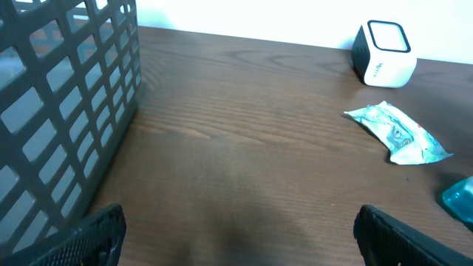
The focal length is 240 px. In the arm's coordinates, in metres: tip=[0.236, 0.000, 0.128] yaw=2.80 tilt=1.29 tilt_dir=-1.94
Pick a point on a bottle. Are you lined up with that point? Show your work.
Bottle: at (457, 196)
Spot straight below the gripper: below the picture
Error right in the picture ~ 0.254 m
Error up in the picture ~ 0.098 m
Picture right, in the arm's axes = (cos(yaw), sin(yaw)) = (cos(2.80), sin(2.80)) = (-0.942, 0.335)
Picture up, in the arm's axes = (-sin(yaw), cos(yaw)) = (-0.335, -0.942)
Move = error right * picture right + error up * picture up = 0.254 * (-0.942, 0.335) + 0.098 * (-0.335, -0.942) = (-0.272, -0.007) m
Goal = tip + move = (0.236, 0.000) + (-0.272, -0.007) = (-0.036, -0.007) m
Distance to move = sqrt((-0.272)**2 + (-0.007)**2) = 0.272 m
Lined up (within 0.02 m)? 0.272 >= 0.02, so no
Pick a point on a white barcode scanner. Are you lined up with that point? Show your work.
White barcode scanner: at (385, 59)
Spot straight below the gripper: below the picture
Error right in the picture ~ 0.267 m
Error up in the picture ~ 0.350 m
Picture right, in the arm's axes = (cos(yaw), sin(yaw)) = (cos(2.80), sin(2.80)) = (-0.942, 0.335)
Picture up, in the arm's axes = (-sin(yaw), cos(yaw)) = (-0.335, -0.942)
Move = error right * picture right + error up * picture up = 0.267 * (-0.942, 0.335) + 0.350 * (-0.335, -0.942) = (-0.369, -0.240) m
Goal = tip + move = (0.236, 0.000) + (-0.369, -0.240) = (-0.133, -0.240) m
Distance to move = sqrt((-0.369)**2 + (-0.240)**2) = 0.440 m
Lined up (within 0.02 m)? 0.440 >= 0.02, so no
